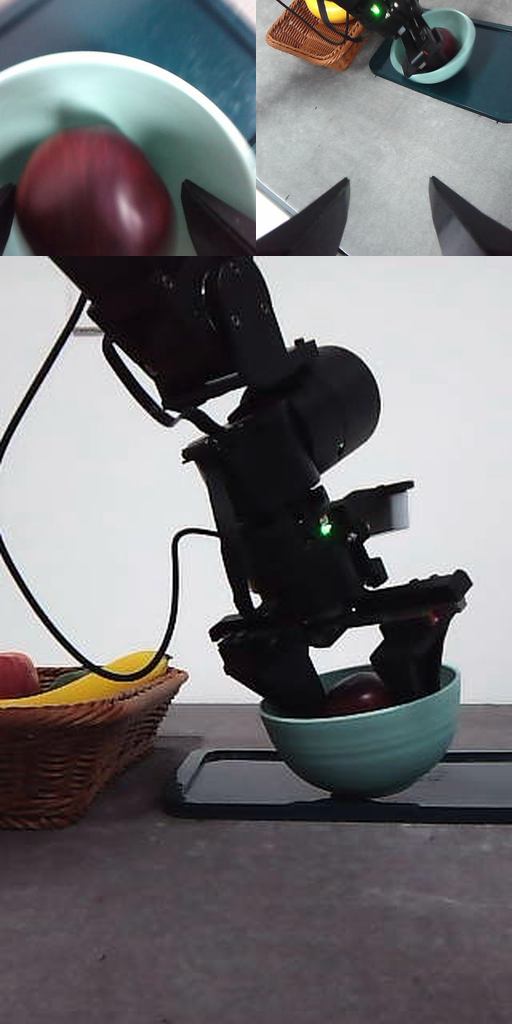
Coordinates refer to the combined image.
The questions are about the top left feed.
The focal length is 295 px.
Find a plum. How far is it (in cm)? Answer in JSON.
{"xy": [95, 203], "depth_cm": 9.6}
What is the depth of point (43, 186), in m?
0.102
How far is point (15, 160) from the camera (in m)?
0.150
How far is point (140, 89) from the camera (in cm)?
12.4
